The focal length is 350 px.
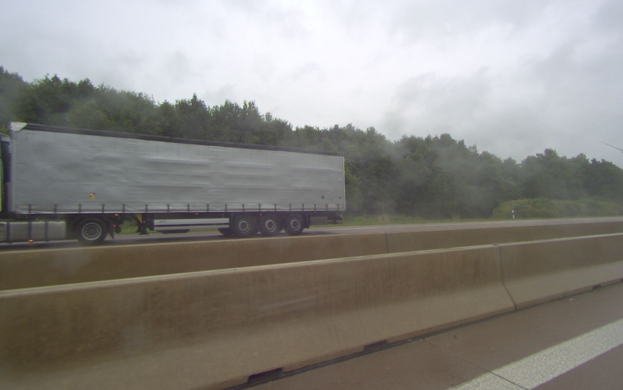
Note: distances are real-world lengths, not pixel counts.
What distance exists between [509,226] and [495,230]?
0.75 m

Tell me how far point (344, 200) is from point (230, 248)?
44.7 feet

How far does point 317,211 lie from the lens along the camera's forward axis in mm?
17952

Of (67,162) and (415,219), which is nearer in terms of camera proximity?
(67,162)

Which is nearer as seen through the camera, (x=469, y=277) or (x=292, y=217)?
(x=469, y=277)

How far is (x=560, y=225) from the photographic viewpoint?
10.5m

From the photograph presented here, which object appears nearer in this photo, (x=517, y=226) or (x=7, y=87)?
(x=517, y=226)

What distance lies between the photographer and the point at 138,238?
4.53 m

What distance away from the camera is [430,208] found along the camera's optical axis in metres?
61.7

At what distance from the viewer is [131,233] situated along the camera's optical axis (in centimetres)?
449

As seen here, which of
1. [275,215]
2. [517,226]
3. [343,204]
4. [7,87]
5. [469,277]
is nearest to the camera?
[469,277]

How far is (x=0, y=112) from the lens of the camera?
33933 mm

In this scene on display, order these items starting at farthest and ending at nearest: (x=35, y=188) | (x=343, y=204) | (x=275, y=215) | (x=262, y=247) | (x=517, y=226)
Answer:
(x=343, y=204) > (x=275, y=215) > (x=35, y=188) > (x=517, y=226) > (x=262, y=247)

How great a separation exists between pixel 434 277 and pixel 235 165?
12.4 metres

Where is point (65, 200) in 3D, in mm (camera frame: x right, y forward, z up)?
(-8939, 12494, -180)

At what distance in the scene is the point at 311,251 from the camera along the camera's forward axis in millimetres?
5886

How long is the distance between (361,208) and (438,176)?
169ft

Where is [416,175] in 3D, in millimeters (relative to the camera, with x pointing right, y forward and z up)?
(18605, 62276, 3364)

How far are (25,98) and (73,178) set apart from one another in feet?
117

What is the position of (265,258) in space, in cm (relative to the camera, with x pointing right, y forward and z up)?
(-72, 543, -94)

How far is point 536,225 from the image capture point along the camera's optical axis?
9844mm

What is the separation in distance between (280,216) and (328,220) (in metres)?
2.94

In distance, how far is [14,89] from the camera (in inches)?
1459
